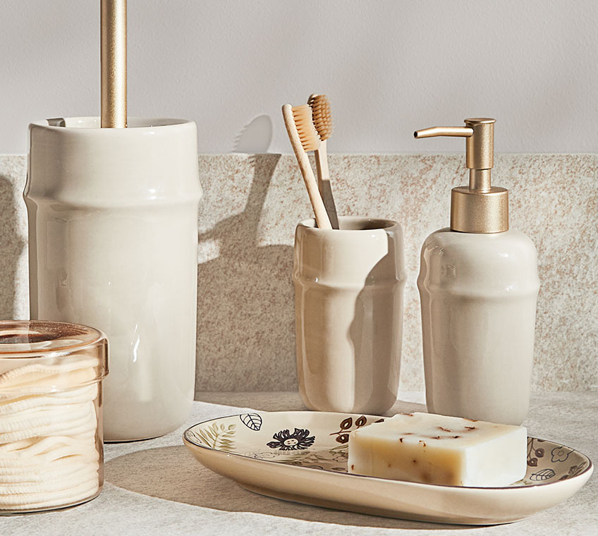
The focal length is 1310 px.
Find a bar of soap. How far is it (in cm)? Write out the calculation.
Position in the image: (439, 450)
Opposite edges: (349, 447), (525, 454)
Span in pixels = √((525 - 349)² + (454 - 447)²) = 176 px
Actual span ≈ 9.0 cm
Distance from the camera = focal length × actual span / span in pixels = 1310 × 9.0 / 176 = 67.0 cm
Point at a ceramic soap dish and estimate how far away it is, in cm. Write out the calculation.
Position in the image: (327, 482)
Opposite edges: (186, 445), (570, 496)
Span in pixels = √((570 - 186)² + (496 - 445)²) = 387 px
Actual span ≈ 19.9 cm
Distance from the camera = focal length × actual span / span in pixels = 1310 × 19.9 / 387 = 67.4 cm
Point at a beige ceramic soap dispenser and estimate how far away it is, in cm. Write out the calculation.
Position in the image: (478, 296)
Opposite edges: (474, 120), (480, 419)
Span in pixels = √((480 - 474)² + (419 - 120)²) = 299 px
Actual span ≈ 17.5 cm
Distance from the camera = focal length × actual span / span in pixels = 1310 × 17.5 / 299 = 76.7 cm
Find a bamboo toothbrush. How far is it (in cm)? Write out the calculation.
Position in the image: (321, 154)
Opposite edges: (316, 93), (333, 228)
Span in pixels = √((333 - 316)² + (228 - 93)²) = 136 px
Actual span ≈ 8.6 cm
Distance from the camera = focal length × actual span / span in pixels = 1310 × 8.6 / 136 = 82.8 cm
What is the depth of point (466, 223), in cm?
76.8
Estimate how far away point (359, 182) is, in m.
0.855
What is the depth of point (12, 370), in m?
0.656
